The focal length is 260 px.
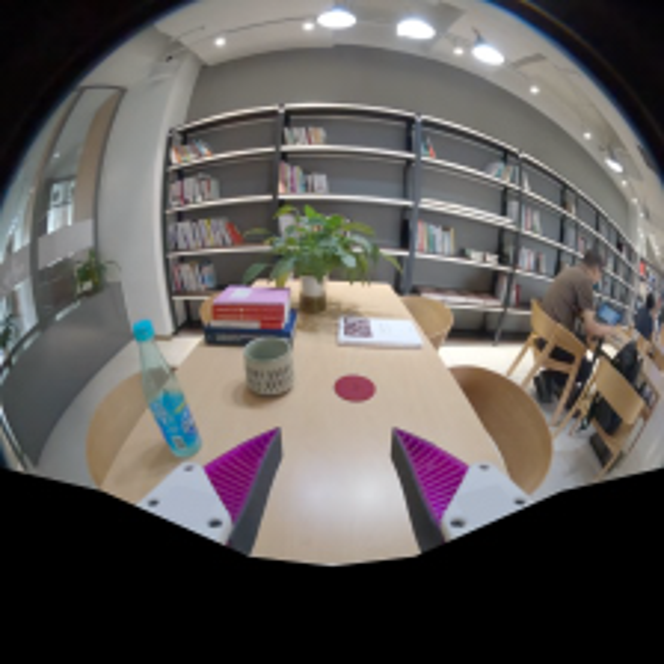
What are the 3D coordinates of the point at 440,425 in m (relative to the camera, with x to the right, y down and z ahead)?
(0.201, 0.177, 0.436)

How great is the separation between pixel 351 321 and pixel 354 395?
1.092 feet

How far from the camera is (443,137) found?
1.708 metres

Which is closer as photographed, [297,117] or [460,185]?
[297,117]

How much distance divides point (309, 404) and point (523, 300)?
298.2cm

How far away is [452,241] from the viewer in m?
1.992

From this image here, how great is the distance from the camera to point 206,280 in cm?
219.9

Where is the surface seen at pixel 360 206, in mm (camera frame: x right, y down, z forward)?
(233, -1085, 2056)

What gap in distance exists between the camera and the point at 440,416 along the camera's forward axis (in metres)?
0.458

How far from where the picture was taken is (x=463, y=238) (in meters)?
2.139

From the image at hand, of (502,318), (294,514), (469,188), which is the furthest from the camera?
(502,318)

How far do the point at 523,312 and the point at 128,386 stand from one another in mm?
2969

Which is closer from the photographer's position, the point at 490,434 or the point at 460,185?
the point at 490,434

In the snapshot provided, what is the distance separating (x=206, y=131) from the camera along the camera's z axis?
1.646m

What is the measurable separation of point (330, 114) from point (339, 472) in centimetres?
239.7

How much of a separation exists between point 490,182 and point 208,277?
2.859m

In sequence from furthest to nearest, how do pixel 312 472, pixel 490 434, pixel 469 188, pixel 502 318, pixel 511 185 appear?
pixel 502 318, pixel 469 188, pixel 511 185, pixel 490 434, pixel 312 472

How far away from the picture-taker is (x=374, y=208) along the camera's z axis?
6.776 ft

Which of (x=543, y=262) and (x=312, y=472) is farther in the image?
(x=543, y=262)

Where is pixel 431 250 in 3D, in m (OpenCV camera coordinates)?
(0.840, -0.692, 2.035)

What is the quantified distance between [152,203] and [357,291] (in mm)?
1986

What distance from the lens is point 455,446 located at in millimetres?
387

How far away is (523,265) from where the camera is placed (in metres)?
2.021
